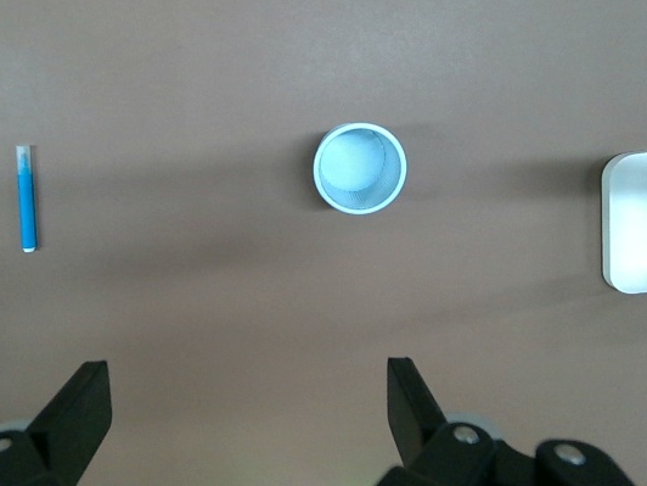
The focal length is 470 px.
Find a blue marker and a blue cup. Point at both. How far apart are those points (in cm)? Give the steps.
Blue marker: at (26, 200), depth: about 56.5 cm
Blue cup: at (360, 169), depth: about 55.0 cm
Offset in the image plane: about 40.2 cm
Depth offset = 56.5 - 55.0 = 1.5 cm
Straight-line distance = sqrt(offset in the image plane^2 + depth offset^2) = sqrt(40.2^2 + 1.5^2) = 40.2 cm
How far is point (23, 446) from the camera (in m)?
0.103
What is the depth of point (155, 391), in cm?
62.6
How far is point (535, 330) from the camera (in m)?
0.587
